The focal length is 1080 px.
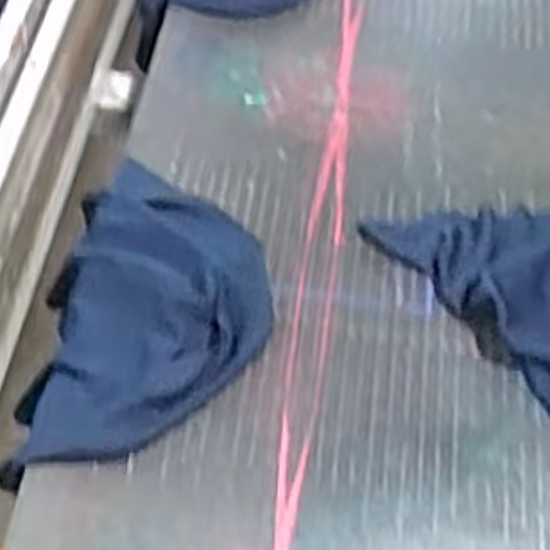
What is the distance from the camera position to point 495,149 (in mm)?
847

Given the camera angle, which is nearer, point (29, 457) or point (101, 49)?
point (29, 457)

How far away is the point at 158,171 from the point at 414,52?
26.1cm

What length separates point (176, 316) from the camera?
0.700 meters

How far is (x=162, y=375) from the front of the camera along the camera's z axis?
2.227 ft

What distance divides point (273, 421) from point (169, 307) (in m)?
0.100

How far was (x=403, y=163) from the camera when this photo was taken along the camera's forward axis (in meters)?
0.824

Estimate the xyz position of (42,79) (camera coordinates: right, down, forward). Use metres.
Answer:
(-0.186, -0.156, 0.839)

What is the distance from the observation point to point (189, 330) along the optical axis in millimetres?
700

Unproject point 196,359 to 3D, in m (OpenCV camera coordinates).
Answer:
(-0.051, 0.054, 0.691)

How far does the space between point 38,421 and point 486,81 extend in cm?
47.5

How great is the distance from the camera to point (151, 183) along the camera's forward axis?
0.775 meters

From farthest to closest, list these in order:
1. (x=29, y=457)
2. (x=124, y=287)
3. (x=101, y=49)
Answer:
(x=101, y=49)
(x=124, y=287)
(x=29, y=457)

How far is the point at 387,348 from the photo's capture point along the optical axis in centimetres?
72.0

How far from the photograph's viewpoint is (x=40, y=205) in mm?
766

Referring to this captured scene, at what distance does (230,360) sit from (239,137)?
0.204 metres

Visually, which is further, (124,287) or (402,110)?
(402,110)

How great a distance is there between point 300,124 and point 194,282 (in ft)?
0.612

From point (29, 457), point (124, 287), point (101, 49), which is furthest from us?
point (101, 49)

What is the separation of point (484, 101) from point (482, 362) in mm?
255

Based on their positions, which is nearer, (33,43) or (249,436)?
(249,436)

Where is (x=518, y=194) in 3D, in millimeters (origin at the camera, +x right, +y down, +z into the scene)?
(178, -60, 818)

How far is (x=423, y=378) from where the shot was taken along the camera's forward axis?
2.338 ft
